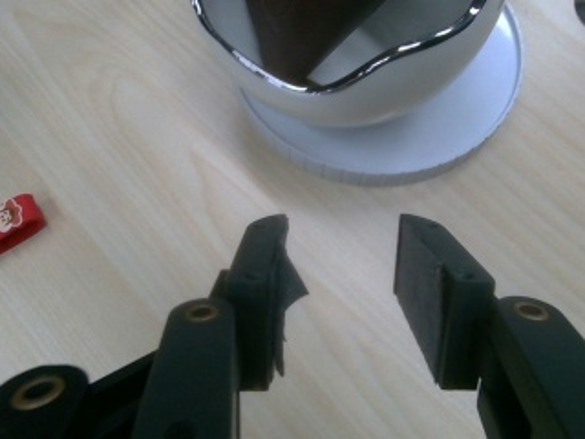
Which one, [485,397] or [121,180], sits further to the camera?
[121,180]

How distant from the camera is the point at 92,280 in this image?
20.2 centimetres

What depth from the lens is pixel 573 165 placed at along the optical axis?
0.679 ft

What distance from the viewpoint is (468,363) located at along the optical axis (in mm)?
75

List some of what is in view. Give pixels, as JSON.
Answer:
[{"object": "bowl", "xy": [357, 64]}]

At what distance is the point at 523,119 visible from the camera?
0.708 feet

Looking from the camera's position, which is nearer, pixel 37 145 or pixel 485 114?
pixel 485 114

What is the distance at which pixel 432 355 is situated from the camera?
7.9 centimetres

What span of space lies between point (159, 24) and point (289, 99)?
5.45 inches

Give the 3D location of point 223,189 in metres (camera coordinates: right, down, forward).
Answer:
(-0.036, -0.016, 0.213)

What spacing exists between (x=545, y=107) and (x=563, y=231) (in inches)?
2.86

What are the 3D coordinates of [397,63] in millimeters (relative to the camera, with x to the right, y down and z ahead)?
(37, -55, 138)

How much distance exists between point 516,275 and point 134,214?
0.20 metres

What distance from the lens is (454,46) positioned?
140 mm

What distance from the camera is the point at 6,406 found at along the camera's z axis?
5.4cm

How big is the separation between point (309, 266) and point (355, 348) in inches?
1.76

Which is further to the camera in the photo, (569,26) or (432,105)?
(569,26)

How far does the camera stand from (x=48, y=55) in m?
0.24
